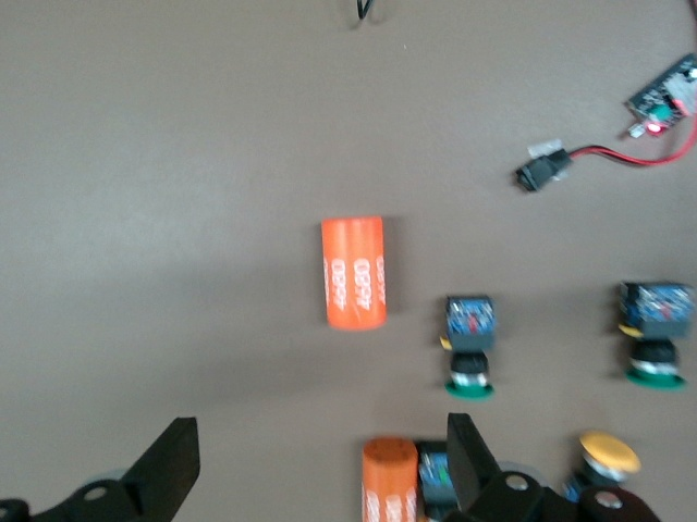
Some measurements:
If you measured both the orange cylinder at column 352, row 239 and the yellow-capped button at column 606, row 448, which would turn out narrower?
yellow-capped button

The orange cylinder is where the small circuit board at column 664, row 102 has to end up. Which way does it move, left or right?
left

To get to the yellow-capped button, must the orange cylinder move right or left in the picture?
right

